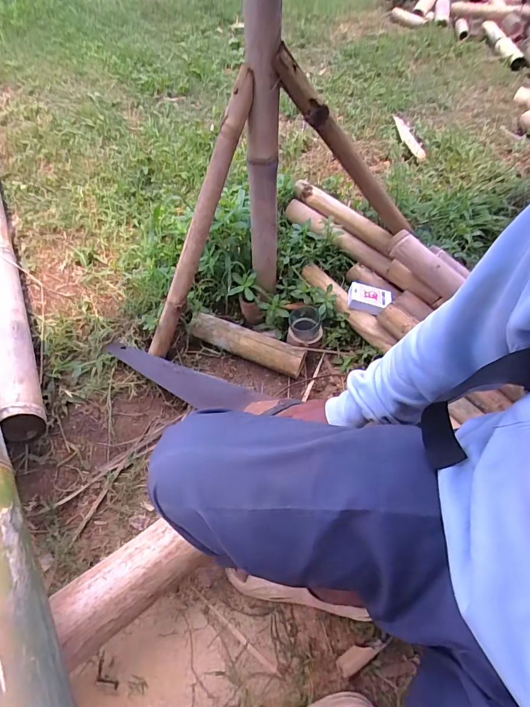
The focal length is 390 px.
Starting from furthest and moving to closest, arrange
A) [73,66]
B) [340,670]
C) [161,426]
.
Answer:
[73,66], [161,426], [340,670]

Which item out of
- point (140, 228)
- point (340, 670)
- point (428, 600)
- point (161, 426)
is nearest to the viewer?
point (428, 600)

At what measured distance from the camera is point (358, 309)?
2.917 feet

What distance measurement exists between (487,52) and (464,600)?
1.91 metres

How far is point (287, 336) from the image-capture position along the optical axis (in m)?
0.92

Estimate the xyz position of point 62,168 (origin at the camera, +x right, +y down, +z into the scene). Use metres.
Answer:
(-0.602, -0.549, 1.148)

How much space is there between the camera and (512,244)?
33.6cm

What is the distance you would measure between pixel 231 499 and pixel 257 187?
58.9 centimetres

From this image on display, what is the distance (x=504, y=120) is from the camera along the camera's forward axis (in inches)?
50.54

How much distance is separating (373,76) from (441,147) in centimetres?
44.5

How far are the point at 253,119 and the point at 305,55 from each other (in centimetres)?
111.1

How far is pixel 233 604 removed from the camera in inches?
24.55

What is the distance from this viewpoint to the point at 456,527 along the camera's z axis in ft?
1.16

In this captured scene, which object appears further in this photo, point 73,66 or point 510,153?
point 73,66

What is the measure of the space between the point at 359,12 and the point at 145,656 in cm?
217.5

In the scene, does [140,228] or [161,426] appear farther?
[140,228]

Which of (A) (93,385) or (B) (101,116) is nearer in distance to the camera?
(A) (93,385)

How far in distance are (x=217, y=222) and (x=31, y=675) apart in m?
0.75

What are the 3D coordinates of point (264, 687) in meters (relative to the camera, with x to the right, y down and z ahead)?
(-0.001, 0.480, 0.557)

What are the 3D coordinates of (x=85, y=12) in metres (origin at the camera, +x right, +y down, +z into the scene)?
(-0.849, -1.611, 1.827)

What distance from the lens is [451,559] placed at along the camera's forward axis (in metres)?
0.34

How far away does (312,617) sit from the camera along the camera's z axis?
61.8 cm

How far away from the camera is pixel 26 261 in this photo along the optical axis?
978mm
